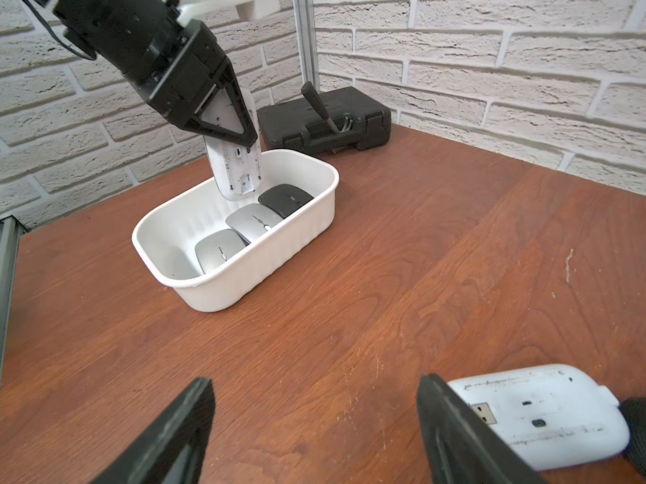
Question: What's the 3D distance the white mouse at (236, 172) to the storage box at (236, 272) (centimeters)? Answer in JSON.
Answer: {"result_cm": 12.0}

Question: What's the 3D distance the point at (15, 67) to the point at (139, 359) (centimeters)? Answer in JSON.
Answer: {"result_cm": 51.8}

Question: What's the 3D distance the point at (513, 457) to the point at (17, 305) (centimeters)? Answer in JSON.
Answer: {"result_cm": 51.1}

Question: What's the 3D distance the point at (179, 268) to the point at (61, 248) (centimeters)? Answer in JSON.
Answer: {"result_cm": 23.6}

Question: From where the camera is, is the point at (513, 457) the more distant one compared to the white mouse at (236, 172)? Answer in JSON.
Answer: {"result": false}

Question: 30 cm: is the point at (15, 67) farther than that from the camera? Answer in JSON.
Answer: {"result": true}

